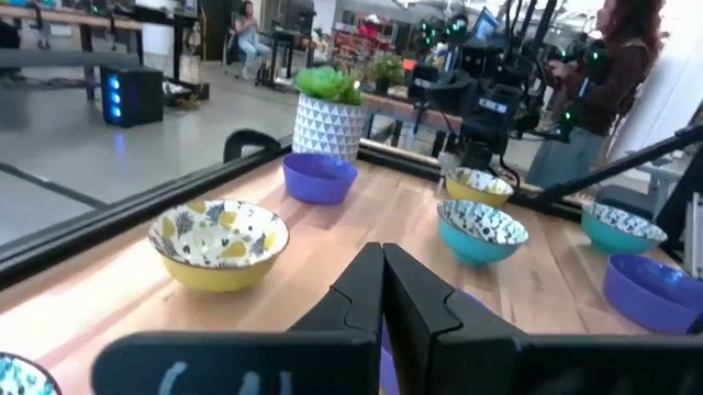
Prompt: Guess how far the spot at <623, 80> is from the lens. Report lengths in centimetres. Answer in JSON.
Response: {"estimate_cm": 155.8}

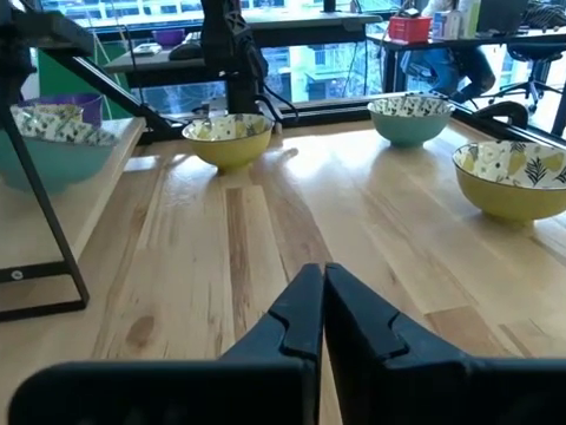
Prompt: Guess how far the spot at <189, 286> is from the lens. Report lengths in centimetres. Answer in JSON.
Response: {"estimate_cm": 31.2}

